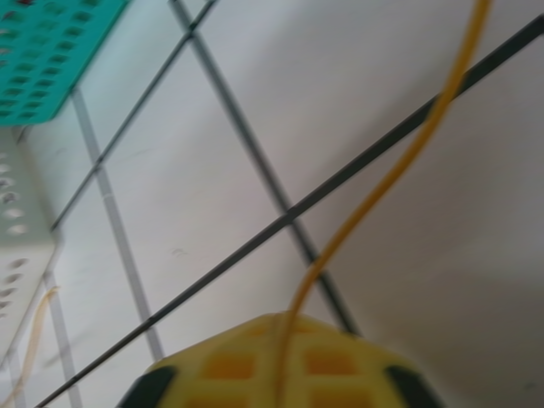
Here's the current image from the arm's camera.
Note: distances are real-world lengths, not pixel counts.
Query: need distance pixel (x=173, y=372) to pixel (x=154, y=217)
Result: Approximately 11 cm
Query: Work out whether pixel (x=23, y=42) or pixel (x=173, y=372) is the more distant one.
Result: Pixel (x=23, y=42)
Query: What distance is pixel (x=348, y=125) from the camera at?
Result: Approximately 11 cm
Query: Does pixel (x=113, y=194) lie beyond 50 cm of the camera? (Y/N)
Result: N
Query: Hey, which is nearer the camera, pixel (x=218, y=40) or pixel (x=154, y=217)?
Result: Pixel (x=218, y=40)
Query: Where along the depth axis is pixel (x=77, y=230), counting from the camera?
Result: Approximately 22 cm
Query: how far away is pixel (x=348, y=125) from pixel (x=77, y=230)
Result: Approximately 19 cm
